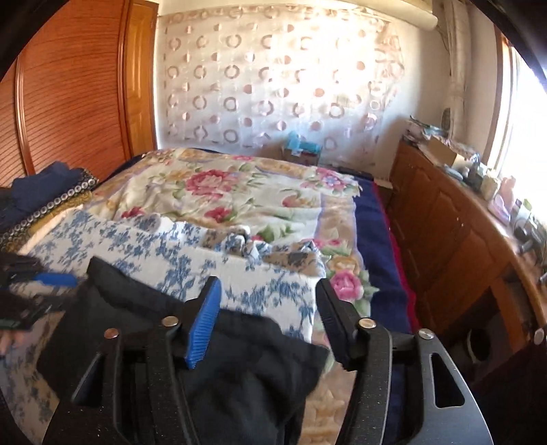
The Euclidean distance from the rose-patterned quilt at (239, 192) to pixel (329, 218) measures 42cm.
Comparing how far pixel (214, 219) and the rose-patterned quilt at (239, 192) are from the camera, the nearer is pixel (214, 219).
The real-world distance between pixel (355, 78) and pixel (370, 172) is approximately 88cm.
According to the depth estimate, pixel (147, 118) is 172cm from the camera.
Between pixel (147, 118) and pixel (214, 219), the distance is 180cm.
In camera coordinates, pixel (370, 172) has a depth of 178cm.
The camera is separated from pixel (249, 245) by 56cm.
